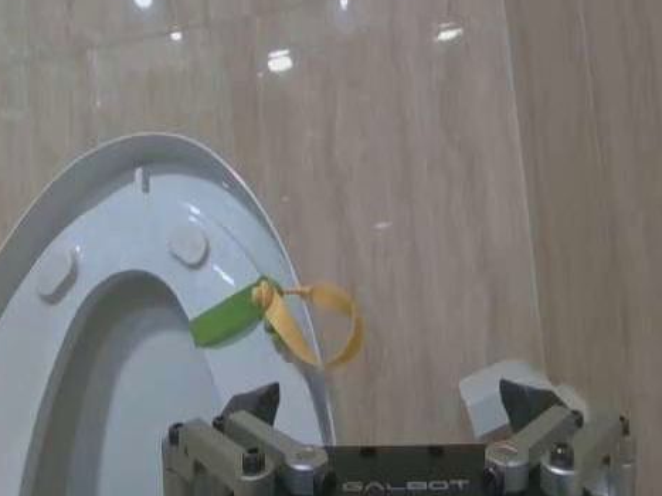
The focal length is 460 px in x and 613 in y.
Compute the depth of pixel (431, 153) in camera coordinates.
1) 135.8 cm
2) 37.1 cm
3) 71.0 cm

3) 71.0 cm

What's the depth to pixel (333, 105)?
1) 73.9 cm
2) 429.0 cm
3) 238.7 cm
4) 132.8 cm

1) 73.9 cm

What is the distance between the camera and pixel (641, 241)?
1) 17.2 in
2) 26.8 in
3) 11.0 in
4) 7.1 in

1) 17.2 in

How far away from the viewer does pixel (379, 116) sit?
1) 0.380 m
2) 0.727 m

2) 0.727 m

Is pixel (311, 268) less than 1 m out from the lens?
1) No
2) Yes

2) Yes

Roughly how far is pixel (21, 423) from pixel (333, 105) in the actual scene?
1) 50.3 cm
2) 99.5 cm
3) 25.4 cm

1) 50.3 cm

